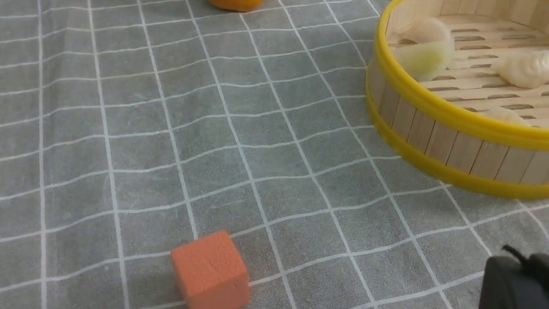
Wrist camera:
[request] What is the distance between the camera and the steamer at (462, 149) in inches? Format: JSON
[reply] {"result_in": 14.9}
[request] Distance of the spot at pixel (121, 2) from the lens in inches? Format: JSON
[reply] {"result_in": 23.2}
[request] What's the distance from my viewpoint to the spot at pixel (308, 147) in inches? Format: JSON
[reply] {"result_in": 17.2}
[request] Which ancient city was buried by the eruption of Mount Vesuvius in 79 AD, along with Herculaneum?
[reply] Pompeii was buried by that eruption.
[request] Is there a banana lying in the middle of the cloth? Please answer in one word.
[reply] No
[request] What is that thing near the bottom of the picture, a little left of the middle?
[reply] An orange block
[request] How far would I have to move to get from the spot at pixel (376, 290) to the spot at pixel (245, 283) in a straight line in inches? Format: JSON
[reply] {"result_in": 3.5}
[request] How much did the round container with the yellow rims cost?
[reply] I can't tell its price from the photo.
